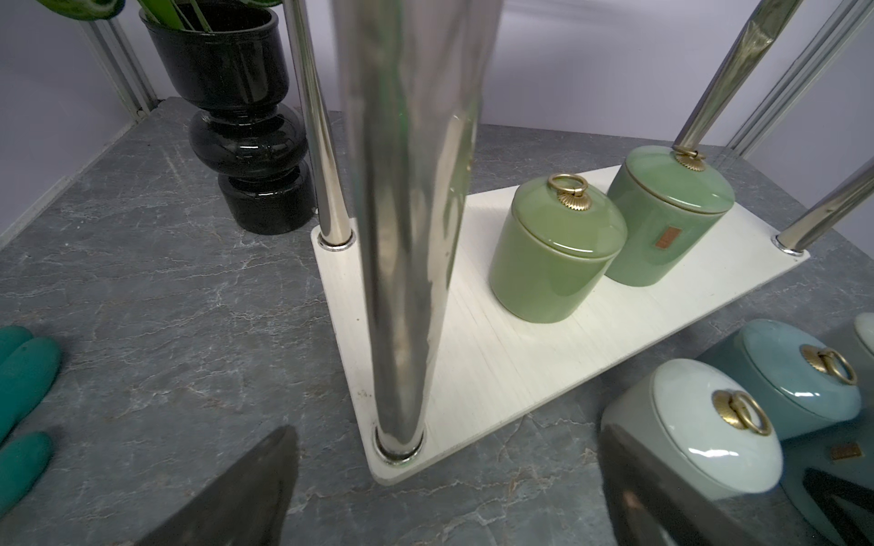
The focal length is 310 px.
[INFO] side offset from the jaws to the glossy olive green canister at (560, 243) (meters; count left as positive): -0.070
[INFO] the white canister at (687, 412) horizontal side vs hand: right
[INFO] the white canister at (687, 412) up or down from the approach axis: down
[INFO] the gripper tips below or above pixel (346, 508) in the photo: above
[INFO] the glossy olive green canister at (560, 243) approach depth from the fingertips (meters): 0.104
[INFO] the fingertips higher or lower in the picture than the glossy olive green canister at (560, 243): lower
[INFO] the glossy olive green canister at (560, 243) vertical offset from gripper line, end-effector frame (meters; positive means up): +0.019
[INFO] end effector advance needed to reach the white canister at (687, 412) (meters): 0.064
